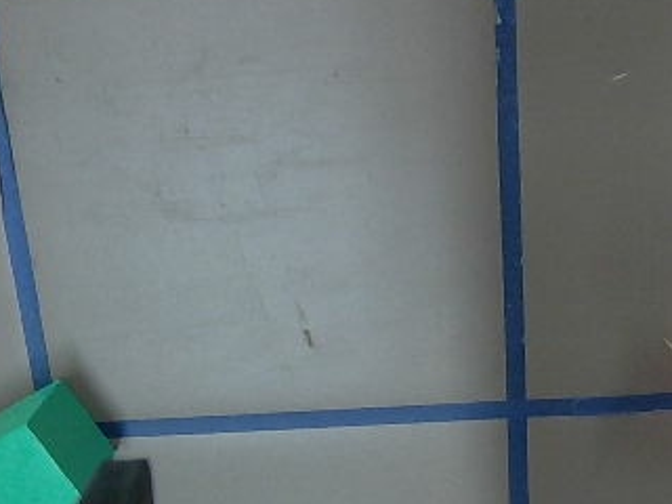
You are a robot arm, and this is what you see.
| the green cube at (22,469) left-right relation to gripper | Left |
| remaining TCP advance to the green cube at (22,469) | 268 mm |
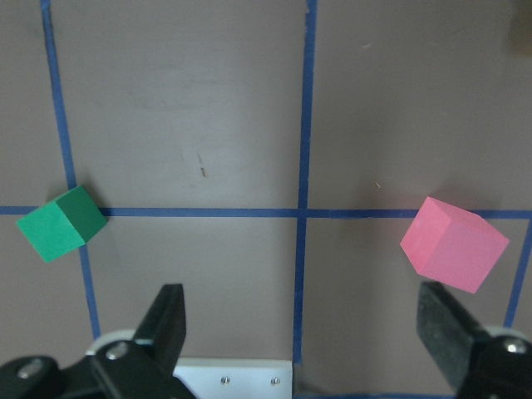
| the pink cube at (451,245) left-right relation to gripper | Right |
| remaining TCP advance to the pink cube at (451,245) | 186 mm |
